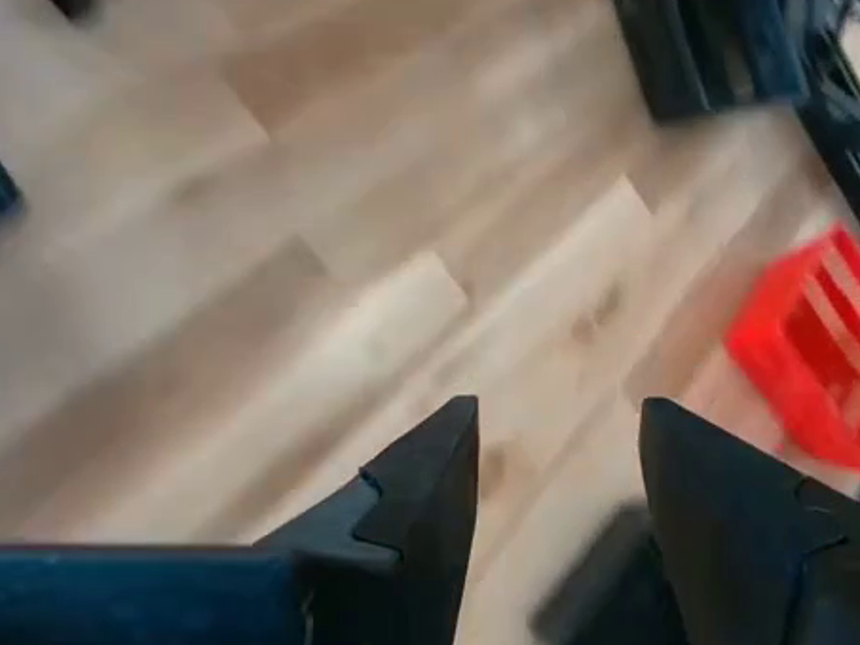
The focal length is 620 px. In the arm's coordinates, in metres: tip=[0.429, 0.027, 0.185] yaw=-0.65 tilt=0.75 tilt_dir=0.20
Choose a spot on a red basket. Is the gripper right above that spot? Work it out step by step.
Red basket: at (821, 342)
Going straight down, the gripper lands at: (309, 436)
Error right in the image ≈ 0.376 m
Error up in the image ≈ 0.069 m
Image right, in the arm's axes = (cos(yaw), sin(yaw)) = (cos(-0.65), sin(-0.65)) = (0.796, -0.605)
Image up, in the arm's axes = (-sin(yaw), cos(yaw)) = (0.605, 0.796)
Move = error right × image right + error up × image up = 0.376 × (0.796, -0.605) + 0.069 × (0.605, 0.796) = (0.341, -0.173) m
Goal = tip + move = (0.429, 0.027) + (0.341, -0.173) = (0.770, -0.146) m
Length of the move = √(0.341² + (-0.173)²) = 0.382 m
Lined up (within 0.02 m)? 0.382 ≥ 0.02, so no
